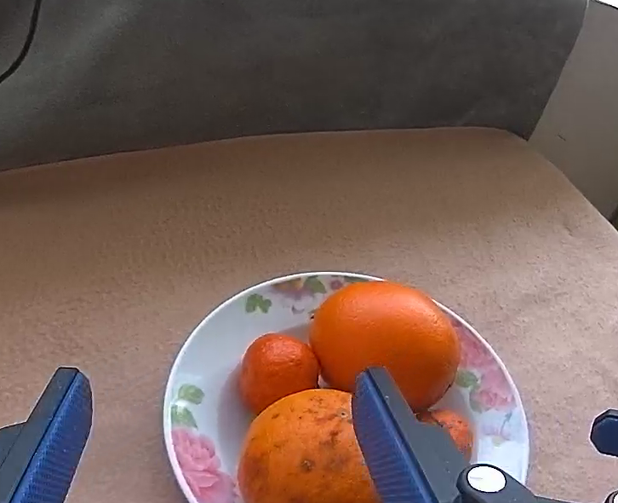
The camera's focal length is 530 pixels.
need distance pixel (477, 282) to pixel (529, 22)
[1] 54.2 centimeters
[2] 26.3 centimeters

2

Find the real distance, not the image one, between pixel (601, 500) and pixel (24, 131).
[1] 66.7 centimeters
[2] 43.0 centimeters
[3] 27.7 centimeters

2

distance from camera to pixel (389, 176)?
[1] 42.7 centimeters
[2] 79.3 centimeters

1

Find the real distance, not the image one, between pixel (184, 331) and pixel (185, 95).
[1] 16.5 centimeters
[2] 8.4 centimeters

1

Give me the depth of pixel (185, 95).
[1] 91.8 centimeters
[2] 56.2 centimeters
[3] 34.4 centimeters

3

From where this photo was taken, how far away is pixel (529, 22)?
[1] 43.5 centimeters
[2] 9.5 centimeters
[3] 15.8 centimeters
[4] 26.2 centimeters

1

